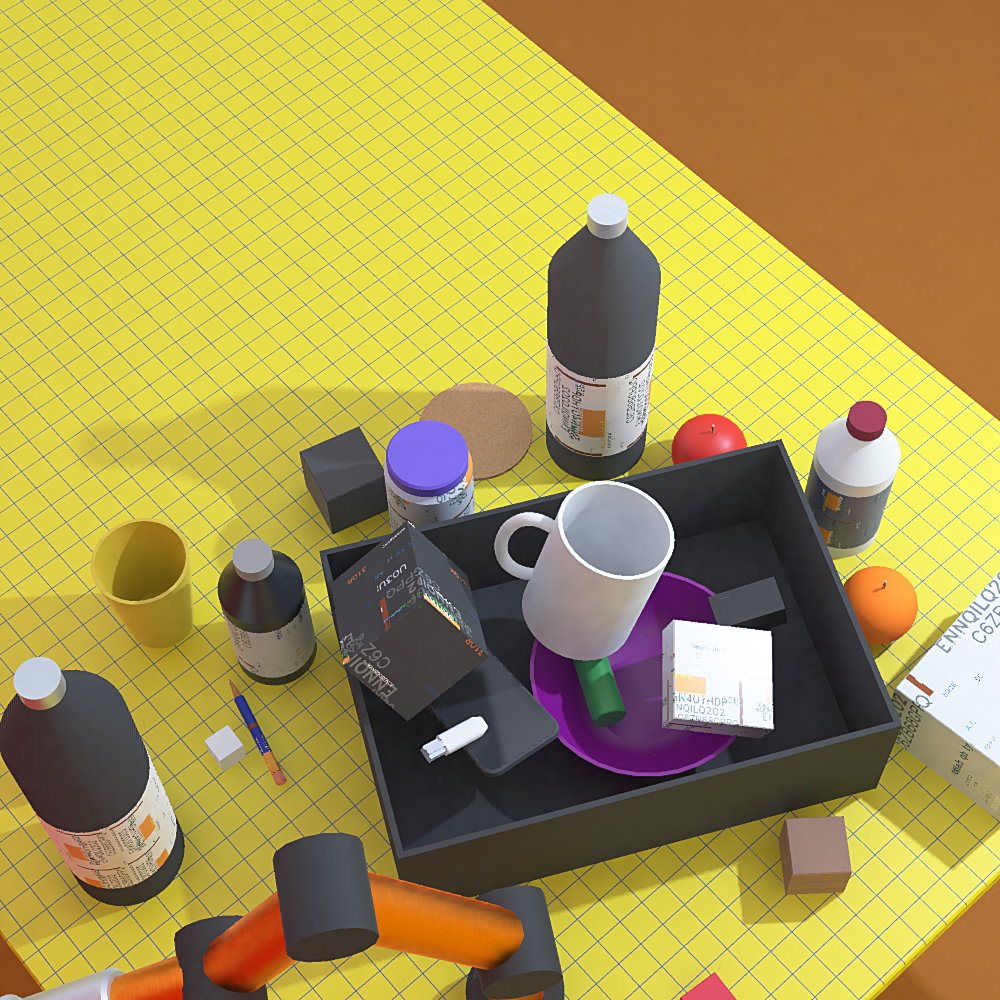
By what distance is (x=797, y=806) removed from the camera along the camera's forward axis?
4.767 feet

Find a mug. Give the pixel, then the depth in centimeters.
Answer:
(582, 593), 137.9 centimeters

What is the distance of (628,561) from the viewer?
57.59 inches

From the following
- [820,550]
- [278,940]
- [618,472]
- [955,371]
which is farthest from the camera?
[955,371]

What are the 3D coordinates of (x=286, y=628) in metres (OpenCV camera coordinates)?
(-0.166, 0.100, 1.448)

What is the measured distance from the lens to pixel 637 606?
140.3 cm

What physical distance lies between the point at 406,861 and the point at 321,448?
1.306 ft

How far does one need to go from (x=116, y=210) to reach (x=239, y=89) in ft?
0.616

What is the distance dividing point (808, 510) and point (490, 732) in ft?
0.996

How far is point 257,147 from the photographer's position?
1.821 metres

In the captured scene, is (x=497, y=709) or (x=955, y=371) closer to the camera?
(x=497, y=709)

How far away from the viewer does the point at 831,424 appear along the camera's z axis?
1.499 m

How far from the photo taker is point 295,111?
72.62 inches

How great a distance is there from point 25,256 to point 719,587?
0.727 metres

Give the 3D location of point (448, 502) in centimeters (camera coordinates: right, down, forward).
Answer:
(-4.1, 0.2, 149.3)

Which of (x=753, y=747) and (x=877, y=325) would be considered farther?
(x=877, y=325)

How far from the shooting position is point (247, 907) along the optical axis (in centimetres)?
142.5

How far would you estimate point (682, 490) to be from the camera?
1512mm
